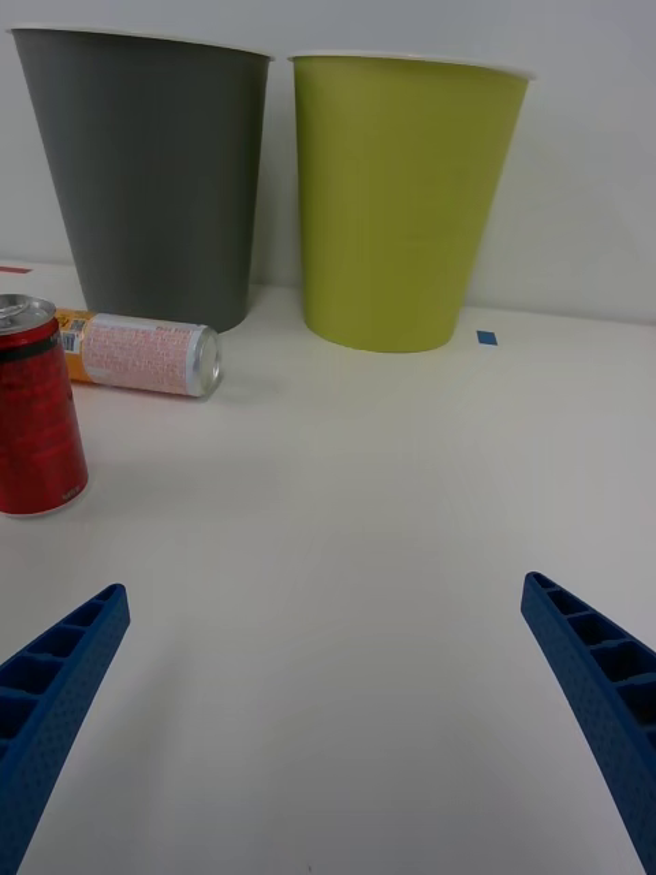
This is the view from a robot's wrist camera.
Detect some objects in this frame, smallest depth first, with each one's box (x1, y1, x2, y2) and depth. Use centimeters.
1. red soda can: [0, 294, 87, 515], 26.7 cm
2. orange and white can: [56, 309, 221, 396], 37.5 cm
3. dark gray bin: [12, 26, 271, 331], 39.9 cm
4. green bin: [292, 52, 532, 351], 40.8 cm

